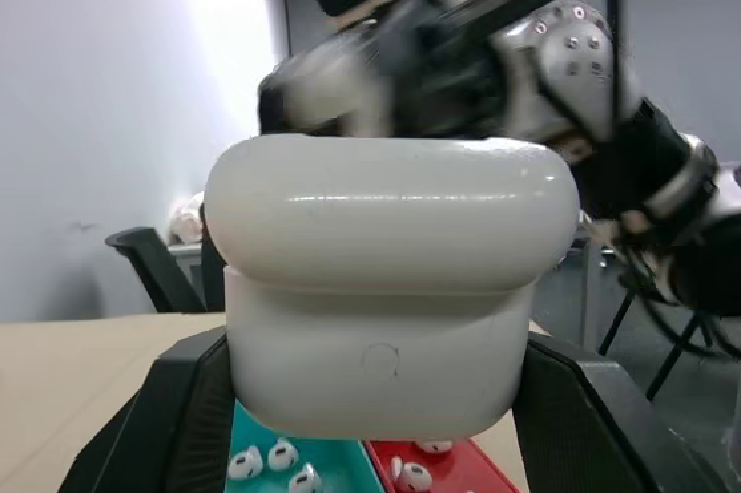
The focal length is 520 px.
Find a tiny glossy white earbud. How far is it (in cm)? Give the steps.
Location: (305, 485)
Edge pixels: (289, 492), (318, 477)
Size in pixels = √((318 - 289)² + (492 - 477)²) = 33 px
Physical size ≈ 2.0 cm
Depth = focal length · physical size / size in pixels = 520 · 2.0 / 33 = 31.5 cm
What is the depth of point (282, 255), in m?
0.07
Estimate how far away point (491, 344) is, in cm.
8.3
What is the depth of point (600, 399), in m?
0.07
